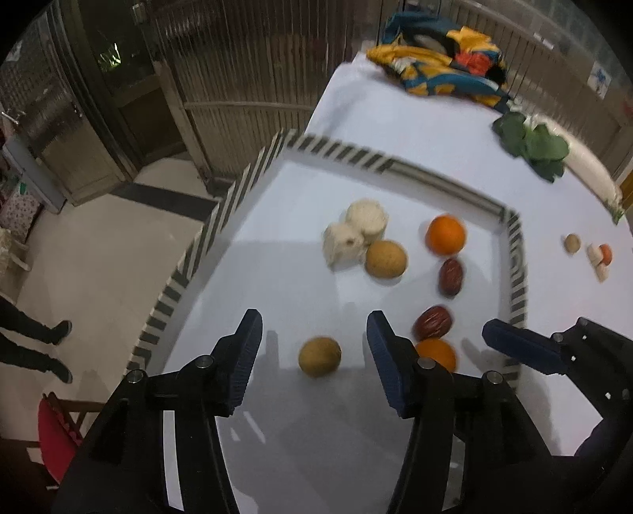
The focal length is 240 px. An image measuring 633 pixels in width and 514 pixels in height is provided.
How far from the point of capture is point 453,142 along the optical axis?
0.245m

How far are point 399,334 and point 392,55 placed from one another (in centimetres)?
39.0

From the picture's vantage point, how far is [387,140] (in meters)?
0.240

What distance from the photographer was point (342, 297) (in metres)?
0.162

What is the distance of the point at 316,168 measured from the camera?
214 mm

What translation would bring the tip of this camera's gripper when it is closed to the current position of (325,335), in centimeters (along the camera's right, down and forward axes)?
(0.8, 1.4, 2.0)

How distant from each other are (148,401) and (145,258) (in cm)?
129.2

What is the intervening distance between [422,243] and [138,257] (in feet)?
4.410

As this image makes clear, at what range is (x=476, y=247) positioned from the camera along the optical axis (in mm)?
177

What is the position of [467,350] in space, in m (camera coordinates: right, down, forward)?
(0.110, 0.066, 0.141)

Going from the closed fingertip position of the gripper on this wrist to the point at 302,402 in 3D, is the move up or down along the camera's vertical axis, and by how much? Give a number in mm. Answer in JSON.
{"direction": "down", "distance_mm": 54}

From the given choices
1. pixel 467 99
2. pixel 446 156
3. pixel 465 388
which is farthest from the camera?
pixel 467 99

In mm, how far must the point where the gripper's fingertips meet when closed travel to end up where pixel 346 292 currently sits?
42

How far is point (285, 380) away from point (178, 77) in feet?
3.228

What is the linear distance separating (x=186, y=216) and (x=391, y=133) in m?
1.201

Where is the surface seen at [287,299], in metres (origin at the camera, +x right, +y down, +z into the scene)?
(-0.018, 0.028, 0.161)

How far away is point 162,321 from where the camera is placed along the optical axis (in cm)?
12.9

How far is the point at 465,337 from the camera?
0.476 feet

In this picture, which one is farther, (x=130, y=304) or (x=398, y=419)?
(x=130, y=304)

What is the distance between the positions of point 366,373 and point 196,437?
0.116 metres

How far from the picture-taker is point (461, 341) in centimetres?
14.4

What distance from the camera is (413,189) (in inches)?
7.52

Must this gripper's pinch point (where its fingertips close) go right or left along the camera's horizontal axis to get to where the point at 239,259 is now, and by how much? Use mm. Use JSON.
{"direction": "left", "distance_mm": 54}

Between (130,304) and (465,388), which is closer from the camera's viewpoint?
(465,388)

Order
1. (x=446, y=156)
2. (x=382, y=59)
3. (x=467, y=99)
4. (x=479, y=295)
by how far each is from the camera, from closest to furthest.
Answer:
(x=479, y=295)
(x=446, y=156)
(x=382, y=59)
(x=467, y=99)

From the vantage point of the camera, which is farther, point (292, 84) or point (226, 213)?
point (292, 84)

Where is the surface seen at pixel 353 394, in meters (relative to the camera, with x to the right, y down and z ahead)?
(0.025, 0.084, 0.133)
